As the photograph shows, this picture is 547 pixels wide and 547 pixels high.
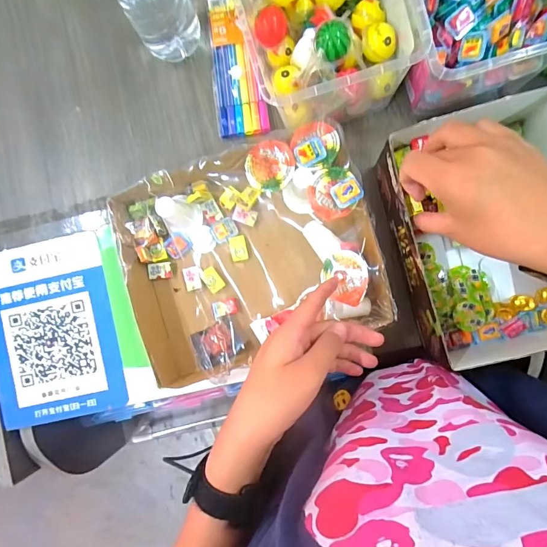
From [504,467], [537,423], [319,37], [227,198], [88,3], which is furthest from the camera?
[88,3]

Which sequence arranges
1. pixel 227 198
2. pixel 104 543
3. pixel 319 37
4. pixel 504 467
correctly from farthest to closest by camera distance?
pixel 104 543, pixel 227 198, pixel 319 37, pixel 504 467

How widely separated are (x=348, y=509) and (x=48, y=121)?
1.602 ft

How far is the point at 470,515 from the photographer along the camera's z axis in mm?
171

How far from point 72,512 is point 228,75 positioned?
1.61 m

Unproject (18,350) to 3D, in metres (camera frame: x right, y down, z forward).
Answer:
(-0.289, 0.088, 0.429)

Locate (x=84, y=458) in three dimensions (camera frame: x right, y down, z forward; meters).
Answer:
(-0.256, 0.252, 0.503)

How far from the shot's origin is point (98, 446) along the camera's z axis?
21.21 inches

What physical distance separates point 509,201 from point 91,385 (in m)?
0.44

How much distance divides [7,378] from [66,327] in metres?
0.09

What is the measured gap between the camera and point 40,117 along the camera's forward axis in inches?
17.50

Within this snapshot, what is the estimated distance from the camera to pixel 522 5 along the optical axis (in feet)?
1.10

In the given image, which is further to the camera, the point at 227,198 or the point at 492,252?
the point at 227,198

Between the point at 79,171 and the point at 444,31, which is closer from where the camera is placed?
the point at 444,31

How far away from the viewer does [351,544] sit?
0.17 metres

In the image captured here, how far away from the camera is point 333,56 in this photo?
13.42 inches

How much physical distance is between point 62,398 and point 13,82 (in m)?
0.37

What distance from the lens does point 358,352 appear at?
0.31 m

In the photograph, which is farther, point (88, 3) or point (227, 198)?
point (88, 3)

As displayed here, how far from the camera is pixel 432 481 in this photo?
198 millimetres

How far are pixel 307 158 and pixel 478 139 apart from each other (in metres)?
0.14

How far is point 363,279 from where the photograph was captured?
0.34 m

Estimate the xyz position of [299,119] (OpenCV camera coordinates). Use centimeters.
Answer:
(2.7, -15.6, 38.9)
